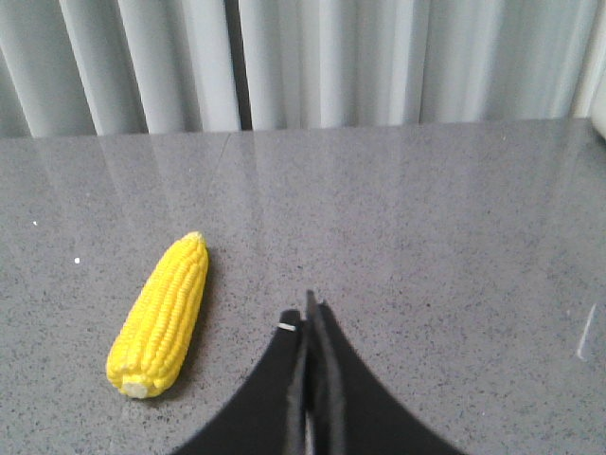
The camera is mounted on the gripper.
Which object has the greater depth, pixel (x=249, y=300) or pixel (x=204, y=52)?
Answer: pixel (x=204, y=52)
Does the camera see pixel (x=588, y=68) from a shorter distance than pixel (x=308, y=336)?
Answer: No
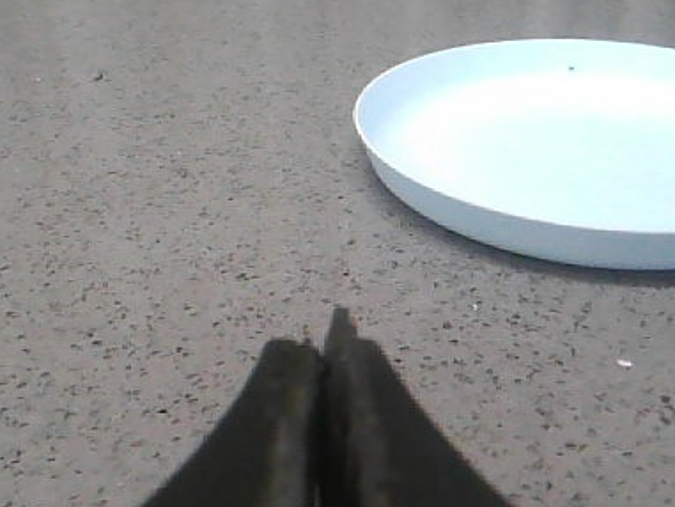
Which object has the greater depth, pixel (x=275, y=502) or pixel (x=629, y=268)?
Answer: pixel (x=629, y=268)
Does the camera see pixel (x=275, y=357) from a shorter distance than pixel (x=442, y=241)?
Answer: Yes
